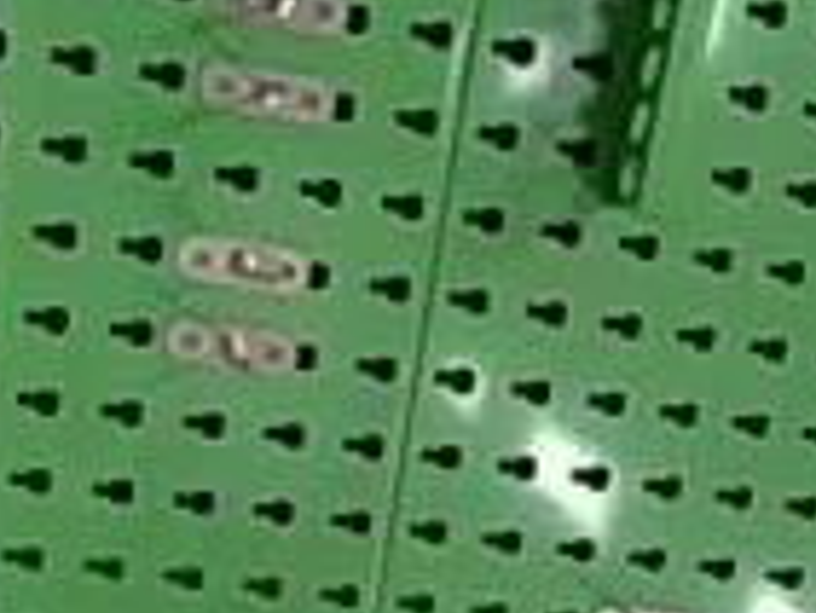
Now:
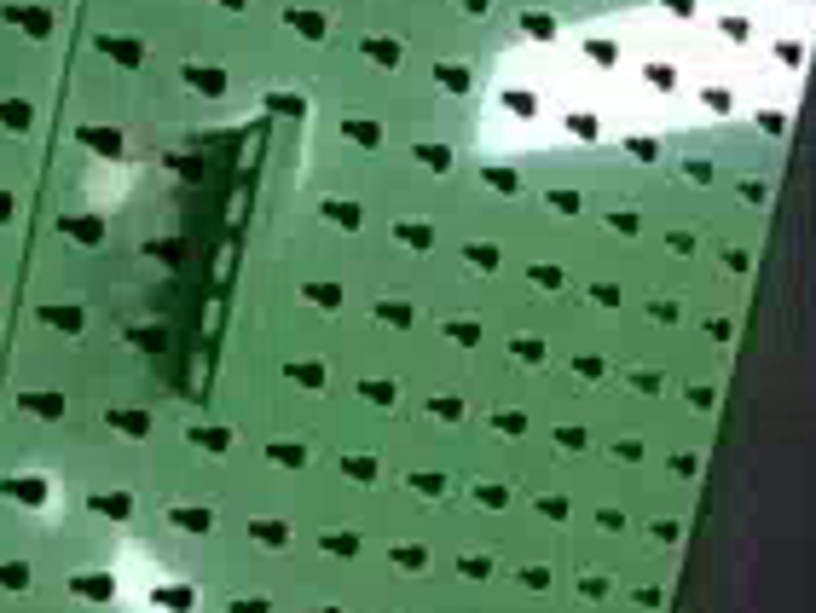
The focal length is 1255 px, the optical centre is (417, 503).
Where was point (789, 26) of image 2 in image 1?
out of view
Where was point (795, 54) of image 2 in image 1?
out of view
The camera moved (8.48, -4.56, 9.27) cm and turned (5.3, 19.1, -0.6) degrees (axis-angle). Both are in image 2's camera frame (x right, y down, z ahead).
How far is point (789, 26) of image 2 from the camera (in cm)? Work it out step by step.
In image 1: out of view, so can't triangulate
Estimated depth ≈ 90.5 cm
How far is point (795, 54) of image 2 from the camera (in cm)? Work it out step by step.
In image 1: out of view, so can't triangulate
Estimated depth ≈ 91.2 cm
